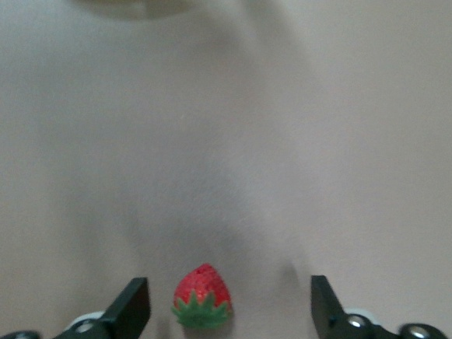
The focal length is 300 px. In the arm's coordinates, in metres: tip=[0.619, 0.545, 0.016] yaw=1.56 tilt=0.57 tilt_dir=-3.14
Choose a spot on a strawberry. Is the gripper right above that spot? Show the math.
Strawberry: at (203, 301)
Spot straight below the gripper: (231, 298)
Error right in the picture ≈ -0.015 m
Error up in the picture ≈ -0.002 m
Picture right, in the arm's axes = (cos(yaw), sin(yaw)) = (cos(1.56), sin(1.56)) = (0.011, 1.000)
Picture up, in the arm's axes = (-sin(yaw), cos(yaw)) = (-1.000, 0.011)
Move = error right × picture right + error up × picture up = -0.015 × (0.011, 1.000) + (-0.002) × (-1.000, 0.011) = (0.002, -0.015) m
New position = tip + move = (0.619, 0.545) + (0.002, -0.015) = (0.621, 0.530) m
Distance to move = √(0.002² + (-0.015)²) = 0.015 m
Lined up (within 0.02 m)? 0.015 < 0.02, so yes
